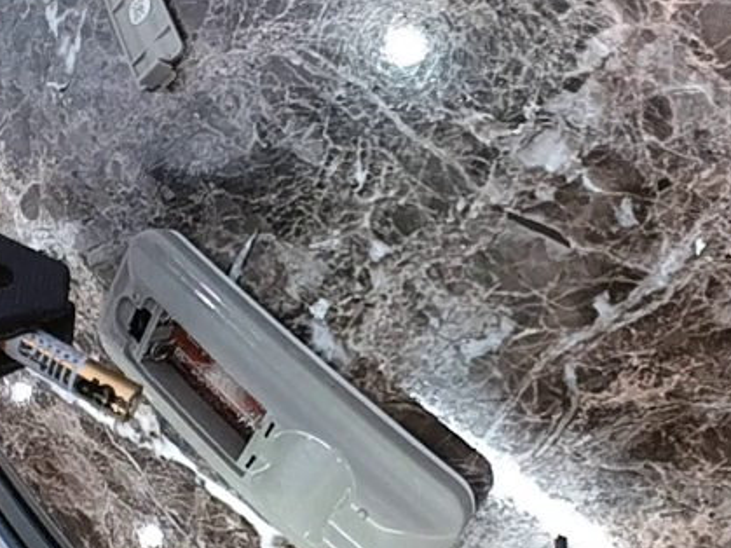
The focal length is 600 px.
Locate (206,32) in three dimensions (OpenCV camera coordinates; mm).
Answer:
(-53, -80, 184)

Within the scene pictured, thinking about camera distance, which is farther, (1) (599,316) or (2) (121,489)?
(2) (121,489)

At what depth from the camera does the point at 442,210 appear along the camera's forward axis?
15.2cm

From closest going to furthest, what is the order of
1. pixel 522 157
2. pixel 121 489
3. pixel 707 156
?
pixel 707 156 < pixel 522 157 < pixel 121 489

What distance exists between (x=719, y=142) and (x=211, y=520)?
196 mm

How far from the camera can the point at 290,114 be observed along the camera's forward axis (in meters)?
0.17

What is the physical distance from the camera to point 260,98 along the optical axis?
0.17 m

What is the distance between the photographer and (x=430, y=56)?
151 millimetres

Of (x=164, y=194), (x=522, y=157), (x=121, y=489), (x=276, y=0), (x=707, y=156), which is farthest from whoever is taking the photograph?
(x=121, y=489)

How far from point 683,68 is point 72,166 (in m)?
0.21

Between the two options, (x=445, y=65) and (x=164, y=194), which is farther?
(x=164, y=194)

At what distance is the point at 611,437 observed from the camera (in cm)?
13.5

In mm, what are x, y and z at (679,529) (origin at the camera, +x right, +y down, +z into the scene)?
(79, 65, 127)

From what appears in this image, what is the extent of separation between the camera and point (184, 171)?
0.623 ft

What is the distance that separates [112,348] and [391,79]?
0.12m

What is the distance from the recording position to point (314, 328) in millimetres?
171

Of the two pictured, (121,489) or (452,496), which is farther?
(121,489)

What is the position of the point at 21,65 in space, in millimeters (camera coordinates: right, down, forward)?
(-160, -97, 235)

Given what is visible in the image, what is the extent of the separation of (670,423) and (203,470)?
149mm

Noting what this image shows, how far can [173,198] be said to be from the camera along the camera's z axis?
19.3 centimetres

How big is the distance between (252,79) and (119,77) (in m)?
0.07

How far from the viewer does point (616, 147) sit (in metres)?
0.13

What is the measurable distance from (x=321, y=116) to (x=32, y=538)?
25.6 centimetres
